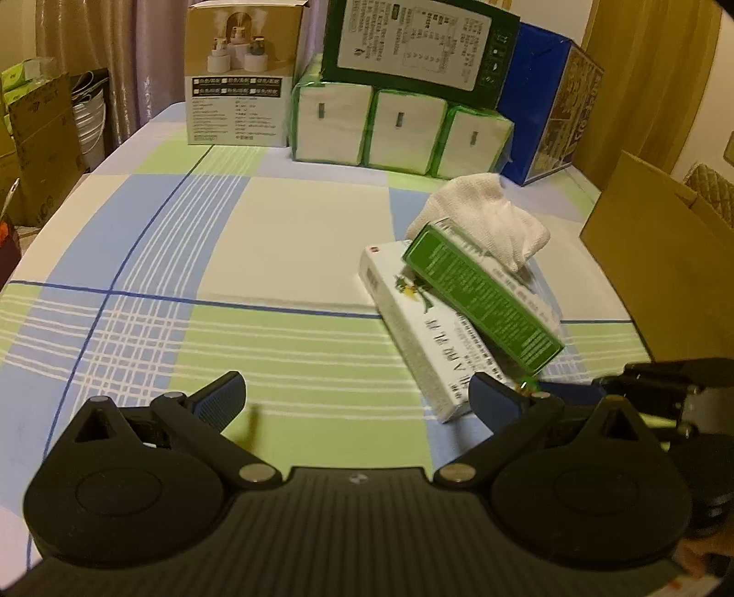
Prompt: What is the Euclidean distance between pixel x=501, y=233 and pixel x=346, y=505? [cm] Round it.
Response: Straight line: 23 cm.

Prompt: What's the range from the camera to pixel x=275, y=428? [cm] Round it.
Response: Depth: 16 cm.

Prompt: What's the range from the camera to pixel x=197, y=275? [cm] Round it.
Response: Depth: 23 cm.

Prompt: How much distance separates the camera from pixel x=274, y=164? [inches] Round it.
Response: That's 14 in.

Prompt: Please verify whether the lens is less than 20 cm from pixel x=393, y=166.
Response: no

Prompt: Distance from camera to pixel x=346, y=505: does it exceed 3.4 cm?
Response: yes

